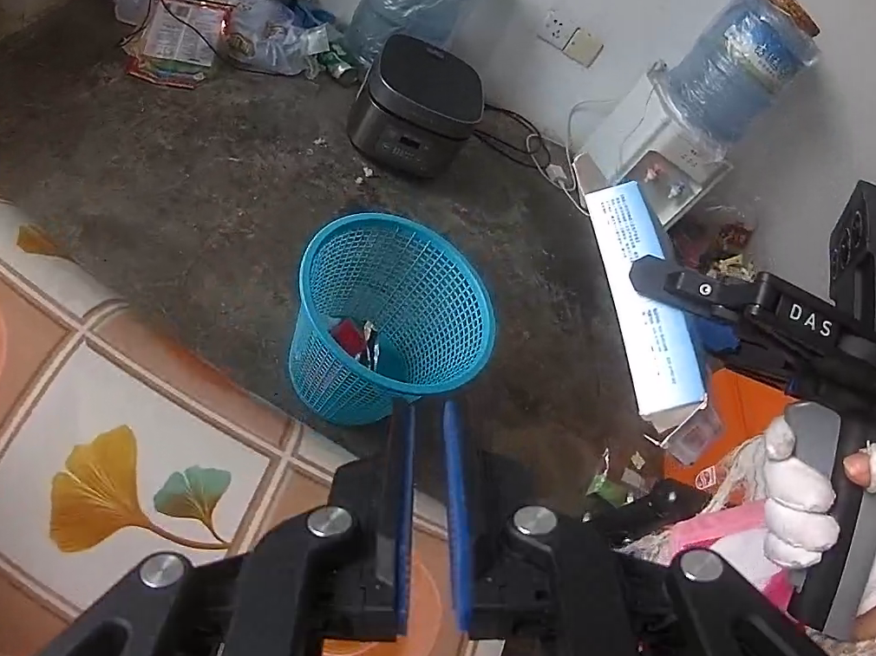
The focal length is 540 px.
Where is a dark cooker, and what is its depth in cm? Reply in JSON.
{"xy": [417, 112], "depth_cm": 95.2}
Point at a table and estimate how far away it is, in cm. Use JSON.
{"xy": [14, 402], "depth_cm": 16.2}
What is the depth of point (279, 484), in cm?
19.7
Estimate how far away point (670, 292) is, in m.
0.217
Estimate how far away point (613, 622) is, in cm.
6.6
